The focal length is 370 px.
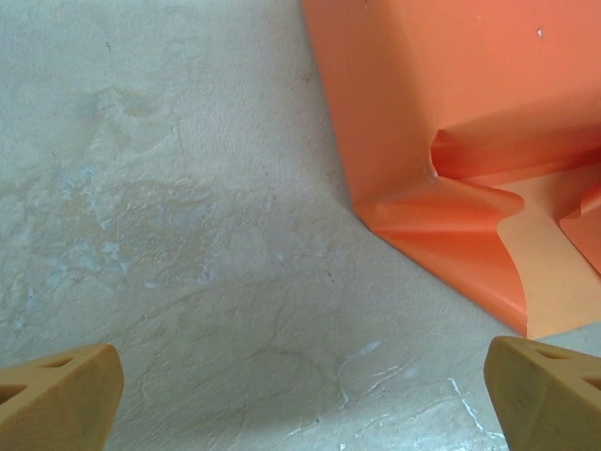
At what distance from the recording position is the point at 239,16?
16.8 centimetres

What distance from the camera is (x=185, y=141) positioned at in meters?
0.15

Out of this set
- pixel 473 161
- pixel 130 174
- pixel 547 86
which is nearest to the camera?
pixel 547 86

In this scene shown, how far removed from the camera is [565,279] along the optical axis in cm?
16.1

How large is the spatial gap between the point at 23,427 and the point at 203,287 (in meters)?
0.08

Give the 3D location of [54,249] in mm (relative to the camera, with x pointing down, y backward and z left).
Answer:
(10, -137, 91)

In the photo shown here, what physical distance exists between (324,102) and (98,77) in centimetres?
9.7

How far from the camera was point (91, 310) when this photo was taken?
5.28 inches

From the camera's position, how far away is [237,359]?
0.14 metres

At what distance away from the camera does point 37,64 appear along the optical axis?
15.1 centimetres

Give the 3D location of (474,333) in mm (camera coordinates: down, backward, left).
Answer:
(46, -152, -74)

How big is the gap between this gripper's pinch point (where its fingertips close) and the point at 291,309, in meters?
0.05

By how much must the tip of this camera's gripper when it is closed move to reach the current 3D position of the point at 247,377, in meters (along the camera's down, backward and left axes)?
(0.023, -0.043, 0.019)

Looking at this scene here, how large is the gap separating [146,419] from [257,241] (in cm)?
7.5

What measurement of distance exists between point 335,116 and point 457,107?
6.8 cm

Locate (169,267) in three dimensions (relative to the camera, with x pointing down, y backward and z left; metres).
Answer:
(0.017, -0.141, 0.049)

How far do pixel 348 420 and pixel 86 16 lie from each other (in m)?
0.20

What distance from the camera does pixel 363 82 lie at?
11.6cm

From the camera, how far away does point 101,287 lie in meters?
0.14

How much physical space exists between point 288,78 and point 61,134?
98mm

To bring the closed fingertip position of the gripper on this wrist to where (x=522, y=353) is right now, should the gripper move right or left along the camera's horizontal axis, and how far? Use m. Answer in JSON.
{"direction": "right", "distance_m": 0.049}

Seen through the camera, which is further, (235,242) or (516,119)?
(235,242)

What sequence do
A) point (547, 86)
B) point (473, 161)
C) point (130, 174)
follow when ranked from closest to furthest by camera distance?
point (547, 86) → point (473, 161) → point (130, 174)

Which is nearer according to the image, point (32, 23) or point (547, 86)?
point (547, 86)

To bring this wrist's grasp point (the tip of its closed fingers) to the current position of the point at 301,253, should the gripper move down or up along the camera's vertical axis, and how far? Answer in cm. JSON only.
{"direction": "up", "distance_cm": 2.2}

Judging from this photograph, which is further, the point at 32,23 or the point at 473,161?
the point at 32,23

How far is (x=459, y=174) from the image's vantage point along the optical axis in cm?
14.1
